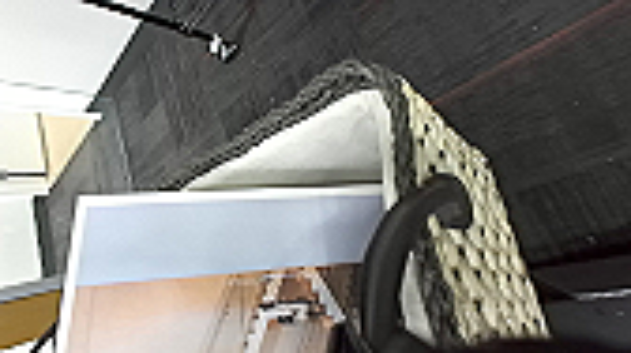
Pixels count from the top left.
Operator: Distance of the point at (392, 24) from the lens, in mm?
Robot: 808 mm
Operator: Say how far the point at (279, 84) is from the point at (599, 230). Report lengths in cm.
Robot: 87.1 cm
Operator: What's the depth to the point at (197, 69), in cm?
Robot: 134.7 cm
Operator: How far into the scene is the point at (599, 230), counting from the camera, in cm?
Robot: 58.0 cm
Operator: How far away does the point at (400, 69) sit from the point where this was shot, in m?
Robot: 0.803 m
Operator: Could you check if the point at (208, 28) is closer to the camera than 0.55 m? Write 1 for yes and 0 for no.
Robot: 0
